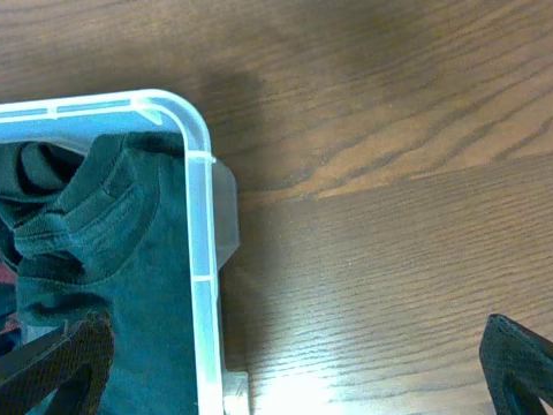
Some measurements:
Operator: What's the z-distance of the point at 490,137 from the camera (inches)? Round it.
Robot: 11 in
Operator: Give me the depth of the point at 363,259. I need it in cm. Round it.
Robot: 30 cm
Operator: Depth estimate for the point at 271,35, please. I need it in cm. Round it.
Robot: 31 cm
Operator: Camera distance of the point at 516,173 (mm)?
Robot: 281 mm
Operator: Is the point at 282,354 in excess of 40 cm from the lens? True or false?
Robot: False
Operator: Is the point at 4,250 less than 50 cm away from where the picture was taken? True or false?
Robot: True
